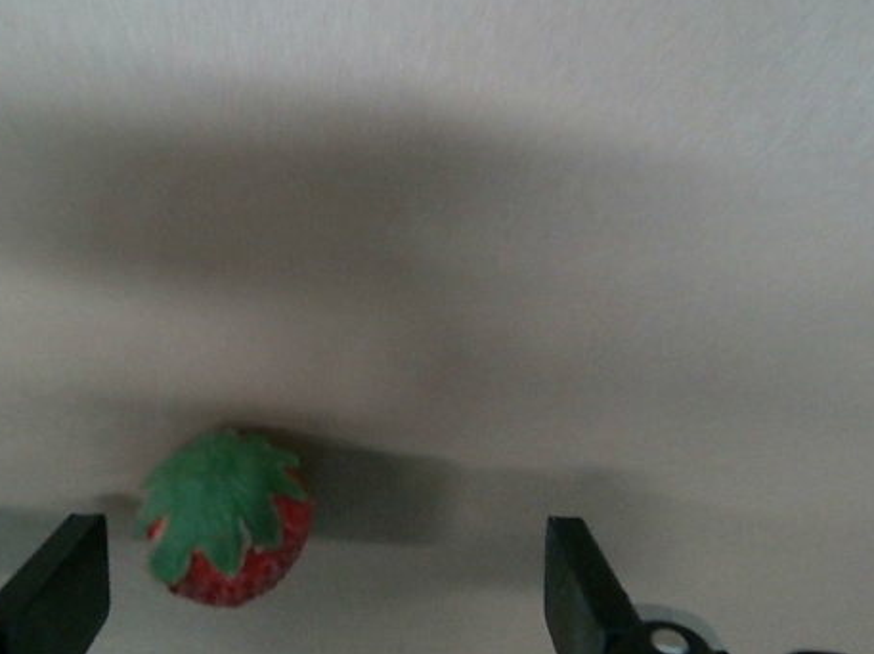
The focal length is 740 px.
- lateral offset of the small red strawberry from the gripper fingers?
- 0.6 inches to the left
